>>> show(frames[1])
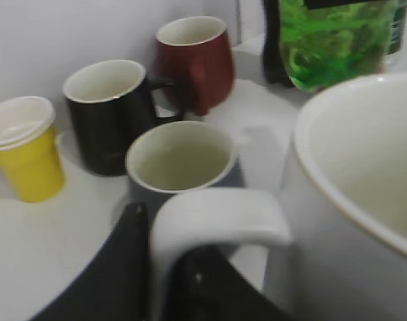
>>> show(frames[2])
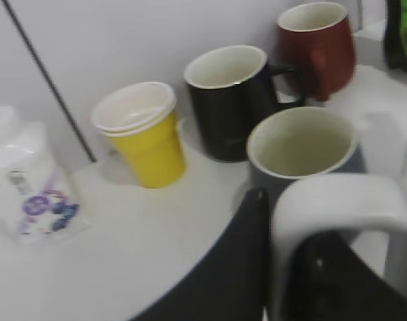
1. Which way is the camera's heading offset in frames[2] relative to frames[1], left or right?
left
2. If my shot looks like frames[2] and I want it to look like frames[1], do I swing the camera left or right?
right
